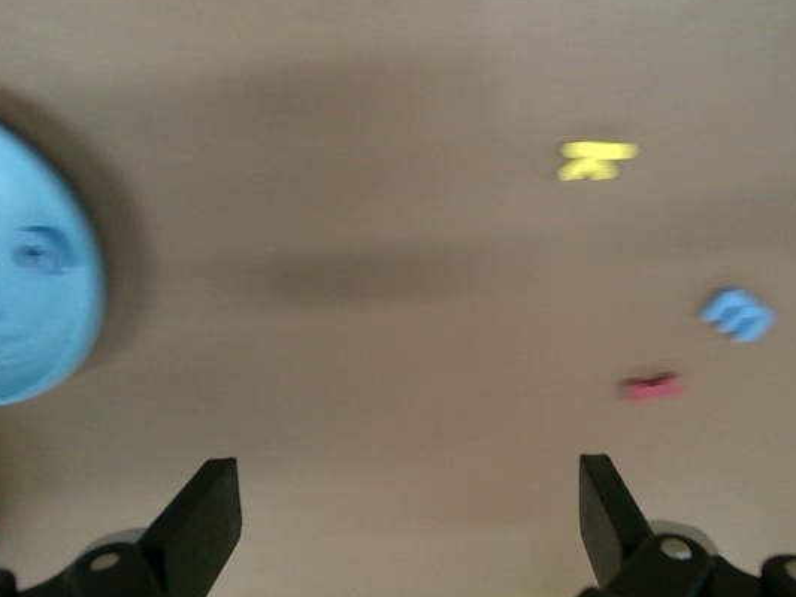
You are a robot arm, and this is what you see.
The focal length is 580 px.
If I'm the end effector, what's the offset to the blue plate located at (33, 254) from my fingertips in inches? A rough figure will do. Answer in JSON. Positive means right and down and forward.
Answer: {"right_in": -9, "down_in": -2, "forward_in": 7}
